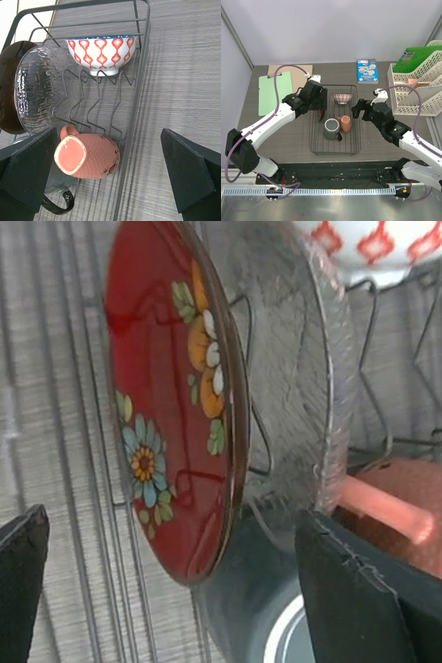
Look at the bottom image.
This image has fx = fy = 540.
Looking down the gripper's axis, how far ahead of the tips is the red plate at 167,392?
Approximately 9.0cm
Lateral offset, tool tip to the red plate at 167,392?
Left: 0.5cm
